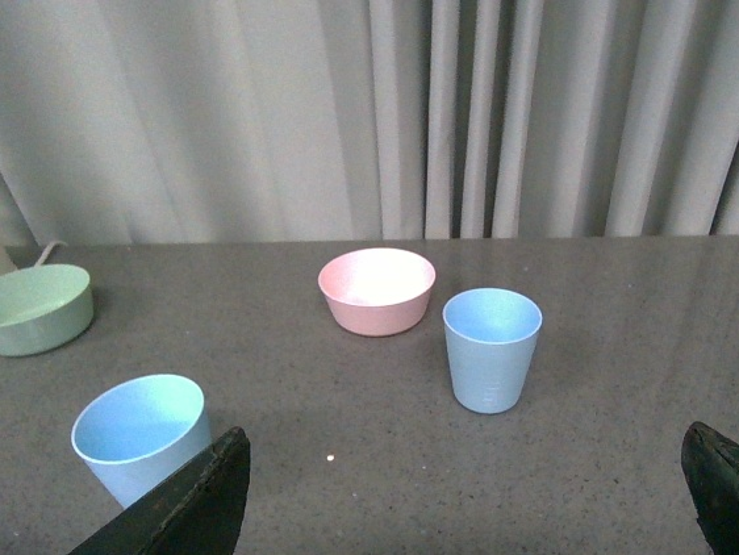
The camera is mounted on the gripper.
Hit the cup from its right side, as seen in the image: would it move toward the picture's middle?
Yes

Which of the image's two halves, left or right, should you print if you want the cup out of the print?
Left

